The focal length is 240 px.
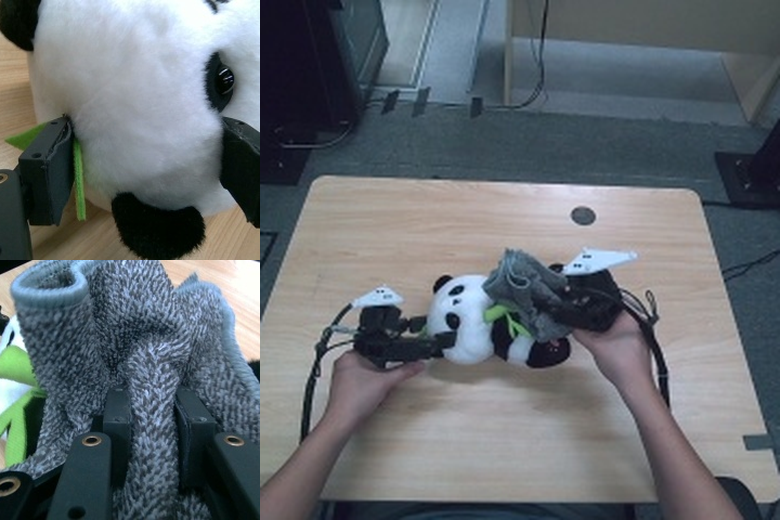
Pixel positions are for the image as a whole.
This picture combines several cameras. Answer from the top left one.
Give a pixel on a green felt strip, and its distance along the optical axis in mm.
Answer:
(77, 179), 86 mm

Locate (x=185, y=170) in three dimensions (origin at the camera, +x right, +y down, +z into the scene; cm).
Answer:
(2.2, 1.6, 9.5)

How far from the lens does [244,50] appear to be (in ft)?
0.303

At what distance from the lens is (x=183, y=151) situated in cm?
9.3

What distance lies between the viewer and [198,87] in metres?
0.089

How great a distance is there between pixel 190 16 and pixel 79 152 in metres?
0.065

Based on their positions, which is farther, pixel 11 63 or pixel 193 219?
pixel 11 63

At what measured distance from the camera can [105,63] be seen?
0.298 feet

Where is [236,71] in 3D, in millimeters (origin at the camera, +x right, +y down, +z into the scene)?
(43, -24, 96)

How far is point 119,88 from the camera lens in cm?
9.0

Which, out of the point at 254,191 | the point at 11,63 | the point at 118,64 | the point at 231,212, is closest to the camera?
the point at 254,191

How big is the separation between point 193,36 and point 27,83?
11.5 cm

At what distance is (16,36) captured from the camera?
107 mm

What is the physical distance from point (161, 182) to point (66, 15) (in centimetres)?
7.8

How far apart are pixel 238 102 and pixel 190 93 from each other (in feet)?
0.086

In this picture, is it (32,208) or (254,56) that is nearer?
(32,208)

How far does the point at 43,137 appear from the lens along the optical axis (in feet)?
0.259

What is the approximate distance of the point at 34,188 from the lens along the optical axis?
6.8 centimetres
